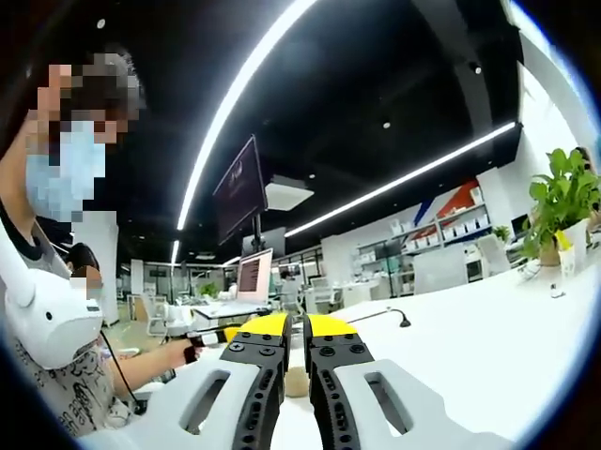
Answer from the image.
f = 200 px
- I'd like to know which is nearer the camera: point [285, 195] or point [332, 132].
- Point [332, 132]
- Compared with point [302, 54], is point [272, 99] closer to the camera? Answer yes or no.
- No
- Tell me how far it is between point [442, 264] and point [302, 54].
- 7.7 feet
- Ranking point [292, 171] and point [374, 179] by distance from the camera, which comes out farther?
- Point [374, 179]
